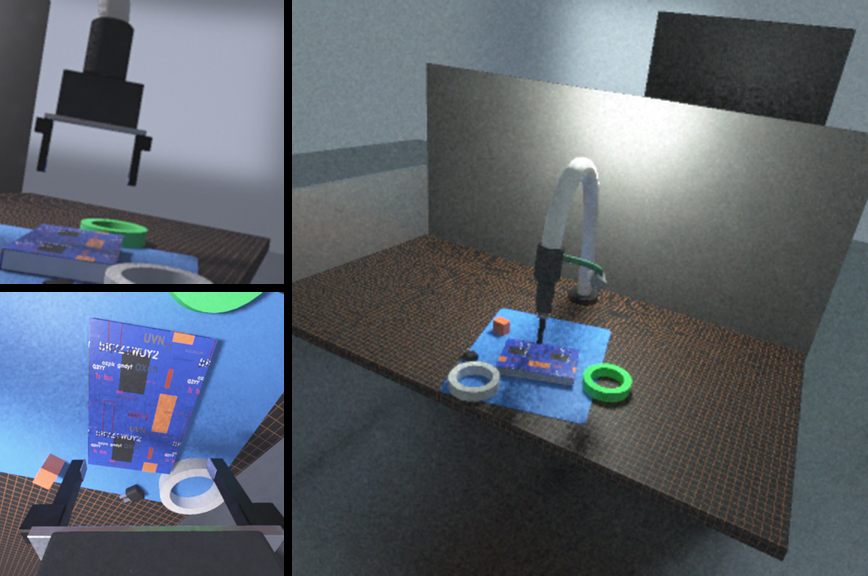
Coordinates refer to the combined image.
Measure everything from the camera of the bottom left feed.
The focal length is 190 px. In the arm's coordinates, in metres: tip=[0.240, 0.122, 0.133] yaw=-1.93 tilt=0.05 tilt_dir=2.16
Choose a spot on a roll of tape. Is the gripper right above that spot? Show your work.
Roll of tape: at (192, 502)
Spot straight below the gripper: (144, 420)
Offset right in the picture ~ 0.087 m
Offset up in the picture ~ -0.166 m
Picture right, in the arm's axes = (cos(yaw), sin(yaw)) = (cos(-1.93), sin(-1.93)) = (-0.352, -0.936)
Picture up, in the arm's axes = (-sin(yaw), cos(yaw)) = (0.936, -0.352)
Move = offset right * picture right + offset up * picture up = 0.087 * (-0.352, -0.936) + (-0.166) * (0.936, -0.352) = (-0.186, -0.023) m
Target = tip + move = (0.240, 0.122) + (-0.186, -0.023) = (0.054, 0.099) m
Length of the move = sqrt((-0.186)**2 + (-0.023)**2) = 0.187 m
Lined up (within 0.02 m)? 0.187 >= 0.02, so no
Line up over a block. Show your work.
Block: at (49, 471)
Spot straight below the gripper: (144, 420)
Offset right in the picture ~ -0.133 m
Offset up in the picture ~ -0.076 m
Picture right, in the arm's axes = (cos(yaw), sin(yaw)) = (cos(-1.93), sin(-1.93)) = (-0.352, -0.936)
Picture up, in the arm's axes = (-sin(yaw), cos(yaw)) = (0.936, -0.352)
Move = offset right * picture right + offset up * picture up = -0.133 * (-0.352, -0.936) + (-0.076) * (0.936, -0.352) = (-0.024, 0.151) m
Target = tip + move = (0.240, 0.122) + (-0.024, 0.151) = (0.216, 0.273) m
Length of the move = sqrt((-0.024)**2 + 0.151**2) = 0.153 m
Lined up before moving (within 0.02 m)? 0.153 >= 0.02, so no
